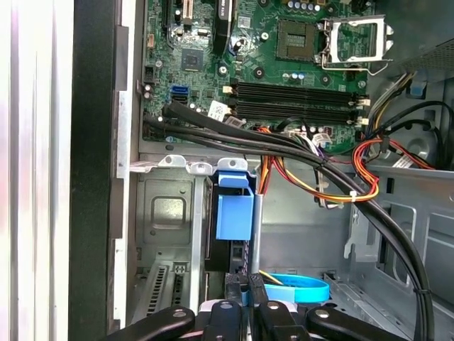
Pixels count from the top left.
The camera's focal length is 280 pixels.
Operator: Edge to edge, how wide is the small square chip @ (x=191, y=57)? Answer in centimetres.
Robot: 2.2 centimeters
